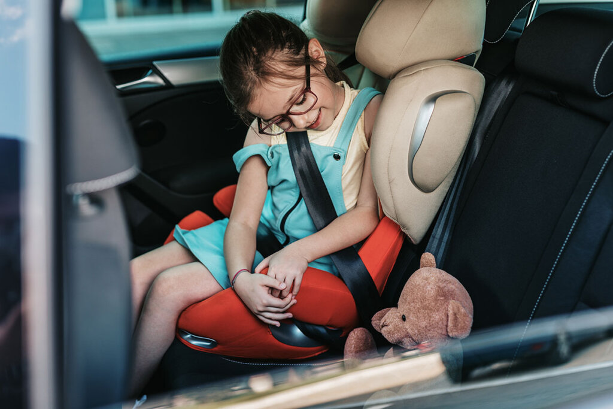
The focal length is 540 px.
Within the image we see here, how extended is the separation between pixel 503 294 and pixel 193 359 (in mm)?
631

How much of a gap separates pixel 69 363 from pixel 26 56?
12.8 inches

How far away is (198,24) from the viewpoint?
1.77m

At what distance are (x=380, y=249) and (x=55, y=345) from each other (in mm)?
756

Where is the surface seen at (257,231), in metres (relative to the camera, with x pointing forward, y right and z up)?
(1.36, -0.12, -0.07)

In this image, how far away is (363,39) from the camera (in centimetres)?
115

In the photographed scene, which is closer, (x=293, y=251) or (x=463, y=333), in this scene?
(x=463, y=333)

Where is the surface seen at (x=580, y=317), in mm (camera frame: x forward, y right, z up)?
(917, 461, -189)

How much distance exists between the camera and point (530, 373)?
2.61 ft

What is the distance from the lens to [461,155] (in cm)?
114

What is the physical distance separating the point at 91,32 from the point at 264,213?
27.8 inches

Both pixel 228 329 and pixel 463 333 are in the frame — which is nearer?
pixel 463 333

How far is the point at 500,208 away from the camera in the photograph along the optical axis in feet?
3.67

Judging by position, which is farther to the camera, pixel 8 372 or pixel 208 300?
pixel 208 300

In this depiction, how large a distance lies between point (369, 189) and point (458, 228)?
0.21 meters

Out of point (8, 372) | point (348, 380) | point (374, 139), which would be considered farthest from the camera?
point (374, 139)

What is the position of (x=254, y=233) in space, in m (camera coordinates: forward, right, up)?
(1.29, -0.12, -0.07)

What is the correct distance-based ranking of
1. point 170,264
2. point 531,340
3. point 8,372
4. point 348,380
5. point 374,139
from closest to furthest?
1. point 8,372
2. point 348,380
3. point 531,340
4. point 374,139
5. point 170,264

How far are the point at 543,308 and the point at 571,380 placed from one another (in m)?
0.20

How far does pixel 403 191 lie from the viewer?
1.10 meters

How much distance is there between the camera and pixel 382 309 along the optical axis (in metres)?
1.13

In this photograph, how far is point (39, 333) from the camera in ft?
1.86

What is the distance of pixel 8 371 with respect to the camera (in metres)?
0.56
